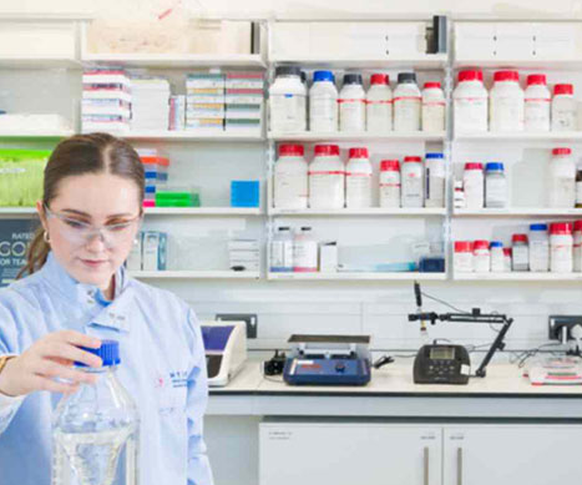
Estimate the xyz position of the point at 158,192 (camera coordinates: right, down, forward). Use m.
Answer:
(-0.49, -0.18, 3.77)

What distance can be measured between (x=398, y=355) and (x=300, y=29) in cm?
132

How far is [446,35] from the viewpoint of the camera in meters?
3.66

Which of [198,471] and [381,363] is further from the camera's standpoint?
[381,363]

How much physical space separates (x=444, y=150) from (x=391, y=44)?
0.44 metres

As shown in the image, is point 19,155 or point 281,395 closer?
point 281,395

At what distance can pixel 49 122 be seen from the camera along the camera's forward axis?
12.2 feet

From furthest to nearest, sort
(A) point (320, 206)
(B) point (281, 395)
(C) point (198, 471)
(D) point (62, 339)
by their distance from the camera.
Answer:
1. (A) point (320, 206)
2. (B) point (281, 395)
3. (C) point (198, 471)
4. (D) point (62, 339)

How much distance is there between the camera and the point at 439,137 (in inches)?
144

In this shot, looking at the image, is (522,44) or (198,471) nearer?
(198,471)

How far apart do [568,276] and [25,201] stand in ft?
6.63

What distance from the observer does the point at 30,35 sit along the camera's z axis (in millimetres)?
4000

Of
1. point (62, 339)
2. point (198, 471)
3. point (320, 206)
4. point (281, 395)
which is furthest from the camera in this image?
point (320, 206)

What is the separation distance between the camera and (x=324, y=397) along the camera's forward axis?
3.09 meters

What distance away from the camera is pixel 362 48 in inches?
144

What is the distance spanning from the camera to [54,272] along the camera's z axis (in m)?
1.78

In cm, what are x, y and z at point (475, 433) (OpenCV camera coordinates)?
(58, 60, 306)

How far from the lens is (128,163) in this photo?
1846 millimetres

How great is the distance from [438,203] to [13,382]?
8.27ft

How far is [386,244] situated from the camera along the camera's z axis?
3845 mm

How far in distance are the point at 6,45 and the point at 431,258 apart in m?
1.83

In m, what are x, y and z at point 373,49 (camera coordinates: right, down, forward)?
(0.30, -0.70, 3.66)

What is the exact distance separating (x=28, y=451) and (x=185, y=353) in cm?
33
